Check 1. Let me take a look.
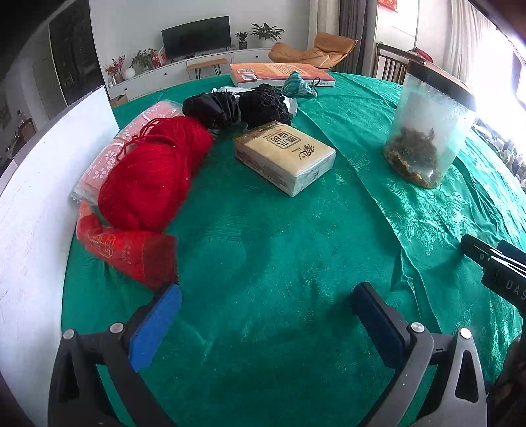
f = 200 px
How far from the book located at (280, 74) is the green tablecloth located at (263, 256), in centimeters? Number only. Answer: 37.7
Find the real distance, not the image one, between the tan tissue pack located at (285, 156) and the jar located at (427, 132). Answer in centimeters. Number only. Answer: 13.9
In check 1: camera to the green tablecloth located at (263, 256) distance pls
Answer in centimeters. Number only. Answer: 12.6
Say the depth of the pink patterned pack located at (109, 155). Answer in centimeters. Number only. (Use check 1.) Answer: 16.3
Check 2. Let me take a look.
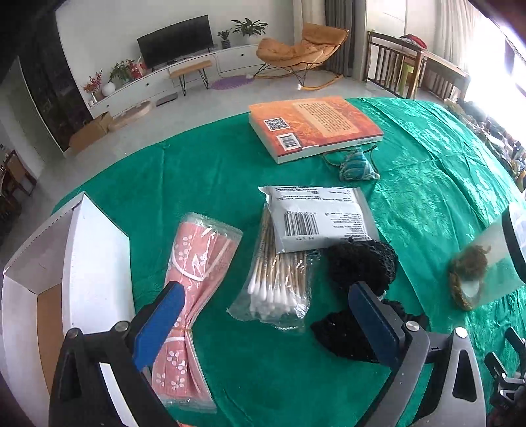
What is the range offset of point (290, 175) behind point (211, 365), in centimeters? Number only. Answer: 11.5
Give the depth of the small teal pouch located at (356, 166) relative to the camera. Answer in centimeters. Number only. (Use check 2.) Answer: 23.3
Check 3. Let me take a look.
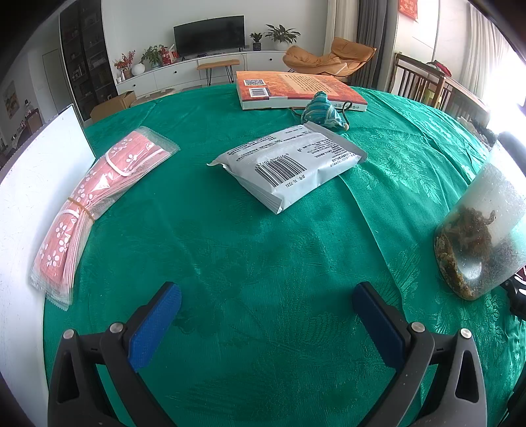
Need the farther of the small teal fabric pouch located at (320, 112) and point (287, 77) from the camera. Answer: point (287, 77)
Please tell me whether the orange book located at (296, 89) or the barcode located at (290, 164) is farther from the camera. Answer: orange book
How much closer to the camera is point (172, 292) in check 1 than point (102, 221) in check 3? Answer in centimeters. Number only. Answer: 4.7
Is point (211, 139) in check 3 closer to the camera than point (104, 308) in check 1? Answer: No.
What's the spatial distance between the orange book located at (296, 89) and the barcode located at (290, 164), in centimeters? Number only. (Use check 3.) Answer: 19.9
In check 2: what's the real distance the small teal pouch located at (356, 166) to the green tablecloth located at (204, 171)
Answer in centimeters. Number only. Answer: 21.7
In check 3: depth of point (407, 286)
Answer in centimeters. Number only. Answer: 10.8
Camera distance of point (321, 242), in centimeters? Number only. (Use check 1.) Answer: 13.1
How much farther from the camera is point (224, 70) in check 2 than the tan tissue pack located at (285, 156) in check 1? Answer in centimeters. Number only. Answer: 172.3
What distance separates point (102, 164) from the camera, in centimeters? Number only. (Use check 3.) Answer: 13.8
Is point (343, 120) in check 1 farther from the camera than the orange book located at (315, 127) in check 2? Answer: No.
